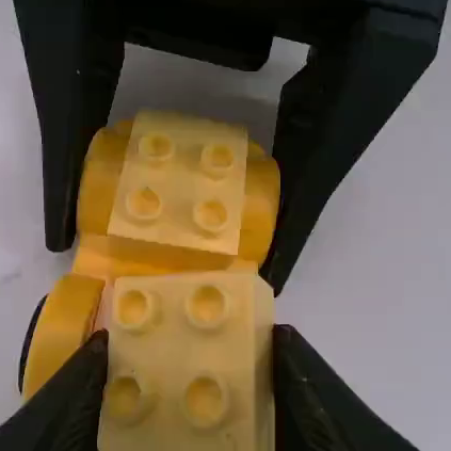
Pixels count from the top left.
Getting the TCP in line with the pale yellow block near column 183, row 174 takes 0.2 cm to the left and 3.1 cm up.
The along-axis distance from the fingertips to the pale yellow block near column 183, row 174 works out to 3.0 cm.
